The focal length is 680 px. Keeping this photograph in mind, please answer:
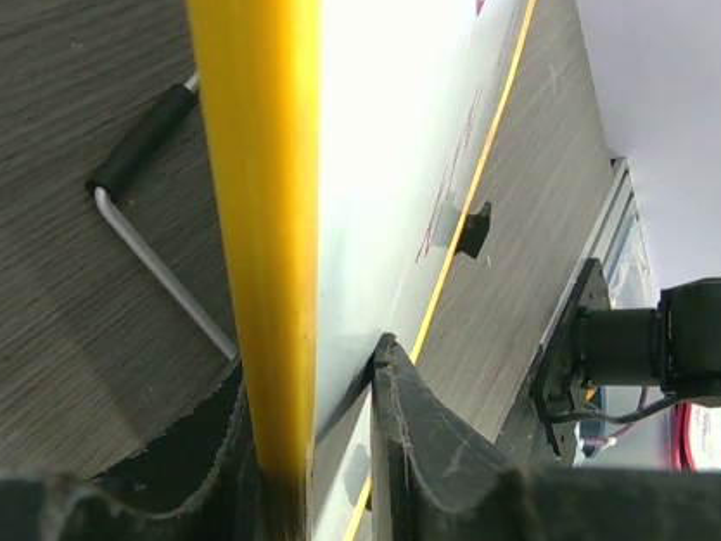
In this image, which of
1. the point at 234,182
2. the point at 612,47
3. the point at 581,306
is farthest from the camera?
the point at 612,47

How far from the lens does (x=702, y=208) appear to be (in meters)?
0.730

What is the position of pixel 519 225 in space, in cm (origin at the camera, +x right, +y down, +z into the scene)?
(11.4, -3.2, 49.4)

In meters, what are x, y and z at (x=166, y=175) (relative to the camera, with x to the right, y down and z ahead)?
(-0.065, -0.032, 0.226)

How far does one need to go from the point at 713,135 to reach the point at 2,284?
2.264ft

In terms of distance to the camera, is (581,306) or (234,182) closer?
(234,182)

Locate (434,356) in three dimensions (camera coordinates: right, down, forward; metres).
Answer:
(0.041, 0.048, 0.375)

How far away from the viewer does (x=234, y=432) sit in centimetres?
9.2

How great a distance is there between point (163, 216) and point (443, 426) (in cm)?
15.6

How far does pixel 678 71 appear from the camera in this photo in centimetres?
66.1

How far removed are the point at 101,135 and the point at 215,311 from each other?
7.1cm

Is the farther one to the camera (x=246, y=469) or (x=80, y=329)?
(x=80, y=329)

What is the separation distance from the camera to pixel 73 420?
0.629 ft

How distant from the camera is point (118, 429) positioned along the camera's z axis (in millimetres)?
204

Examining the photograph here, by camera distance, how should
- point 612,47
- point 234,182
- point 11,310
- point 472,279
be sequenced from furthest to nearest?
point 612,47 → point 472,279 → point 11,310 → point 234,182

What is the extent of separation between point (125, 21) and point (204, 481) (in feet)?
0.614

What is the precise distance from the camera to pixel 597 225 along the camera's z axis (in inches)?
25.87

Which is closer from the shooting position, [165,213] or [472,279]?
[165,213]

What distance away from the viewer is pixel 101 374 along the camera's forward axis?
0.657ft

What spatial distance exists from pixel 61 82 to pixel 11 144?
0.026 metres

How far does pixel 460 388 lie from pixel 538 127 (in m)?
0.247

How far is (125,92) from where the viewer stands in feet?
0.704

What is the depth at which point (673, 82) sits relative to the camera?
66.9 cm
